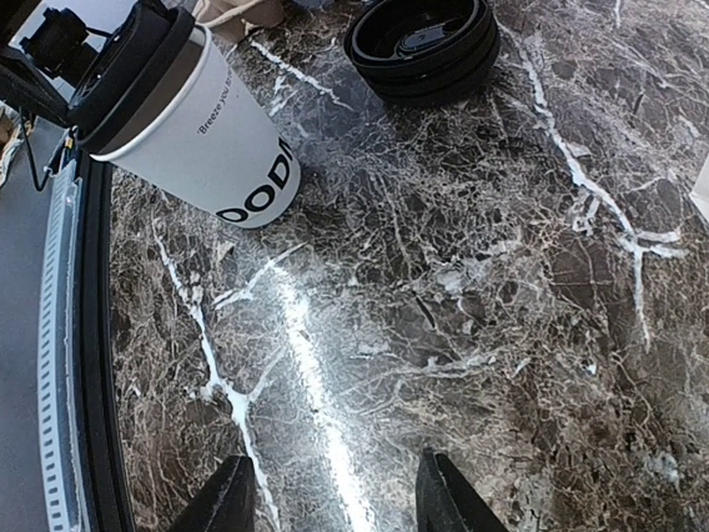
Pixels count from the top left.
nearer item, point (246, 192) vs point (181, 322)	Point (246, 192)
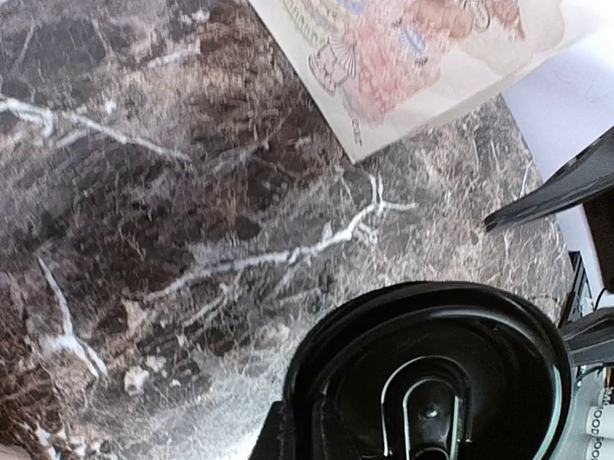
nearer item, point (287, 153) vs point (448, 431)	Point (448, 431)
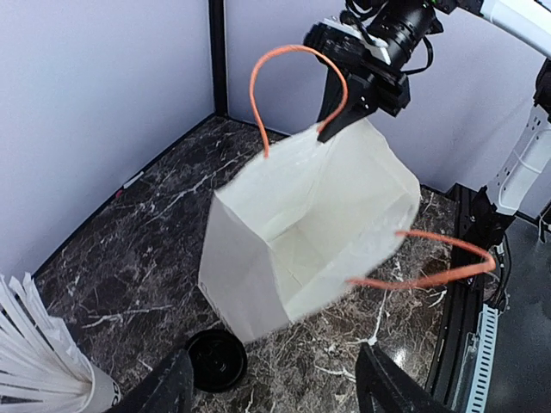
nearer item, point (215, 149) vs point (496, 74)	Point (496, 74)
